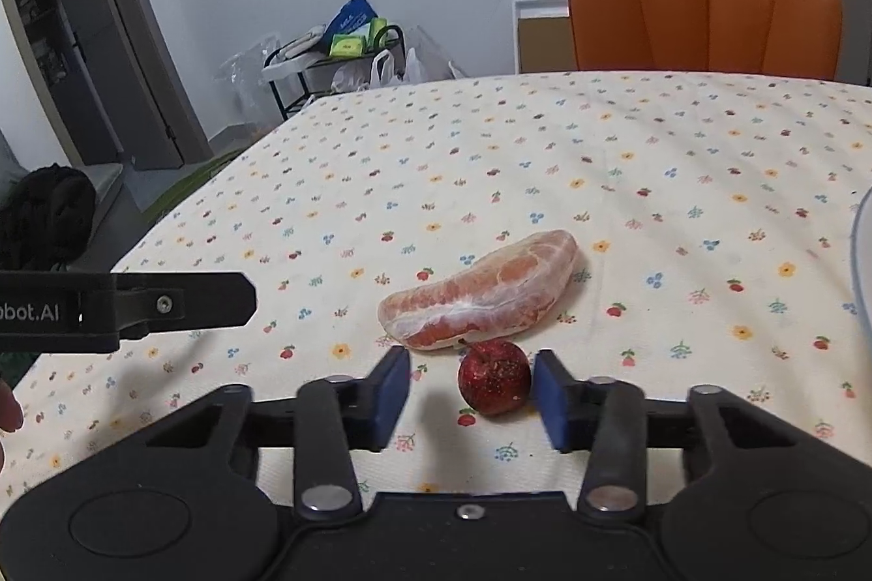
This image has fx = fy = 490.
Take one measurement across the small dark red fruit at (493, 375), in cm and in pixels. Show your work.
Physical span ≈ 2.7 cm
Opposite edges: (488, 341), (500, 416)
Apparent span = sqrt((500 - 488)^2 + (416 - 341)^2) = 76 px
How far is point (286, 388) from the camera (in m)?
0.189
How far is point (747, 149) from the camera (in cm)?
26.0
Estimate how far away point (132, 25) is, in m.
2.023
